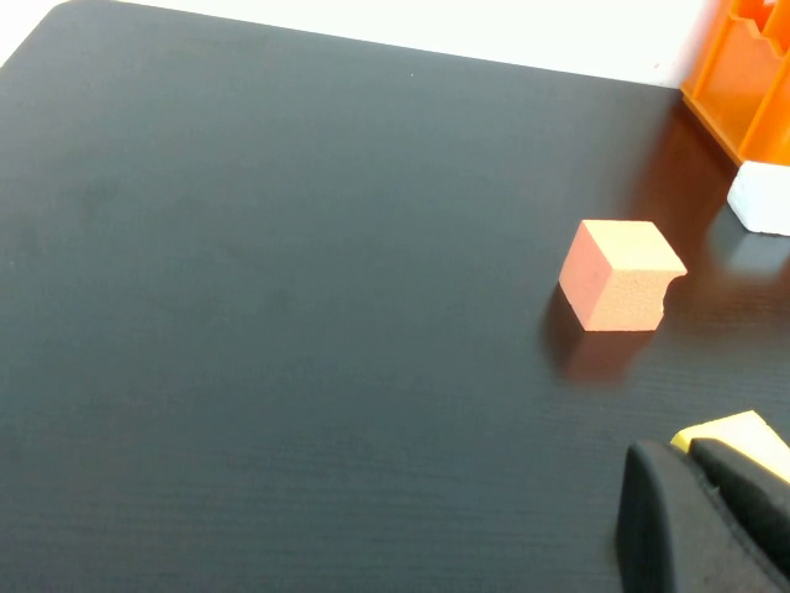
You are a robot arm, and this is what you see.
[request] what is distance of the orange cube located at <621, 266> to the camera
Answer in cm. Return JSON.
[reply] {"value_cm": 32.5}
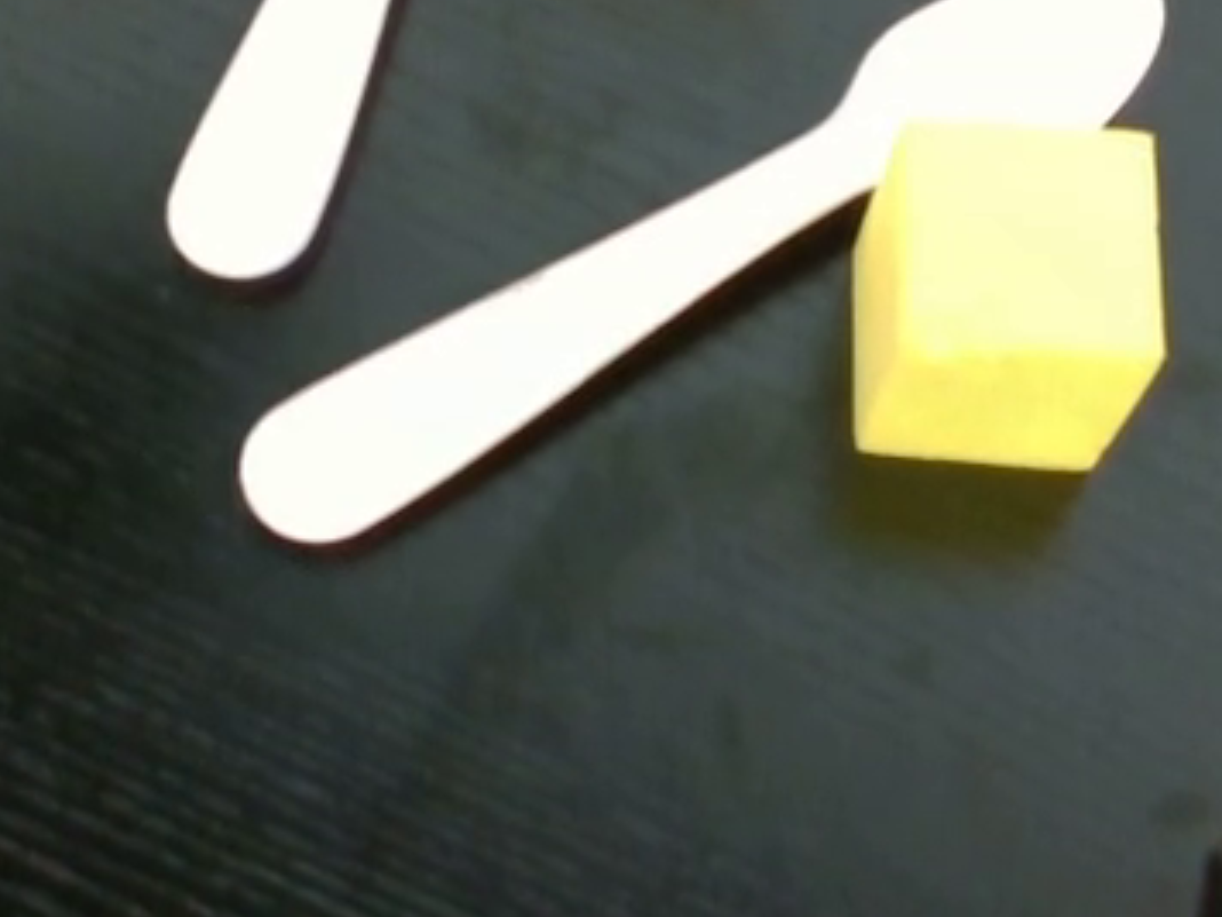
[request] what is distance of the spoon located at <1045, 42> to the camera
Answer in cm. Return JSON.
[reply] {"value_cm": 33.5}
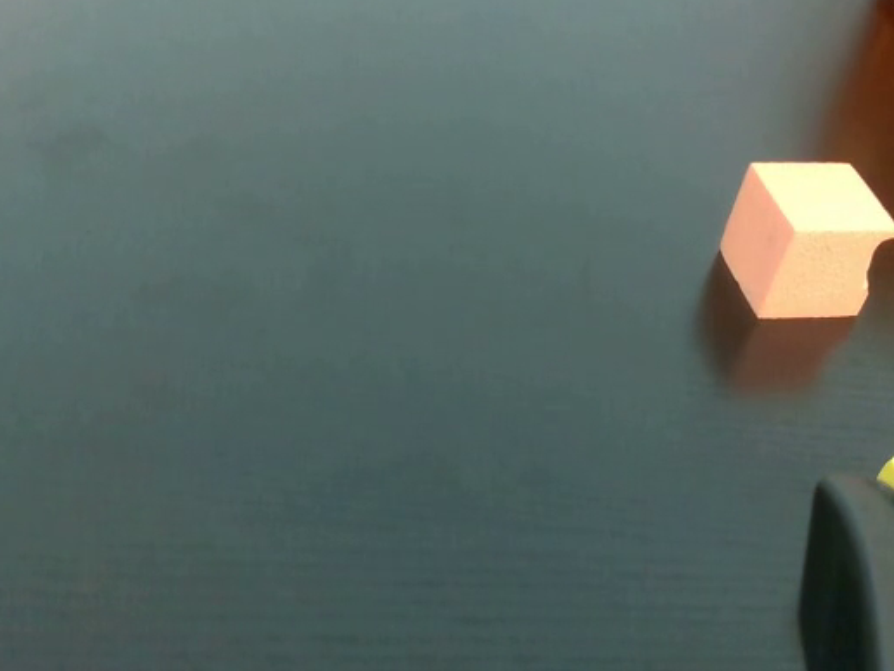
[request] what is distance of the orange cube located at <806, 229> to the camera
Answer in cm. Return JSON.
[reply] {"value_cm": 32.4}
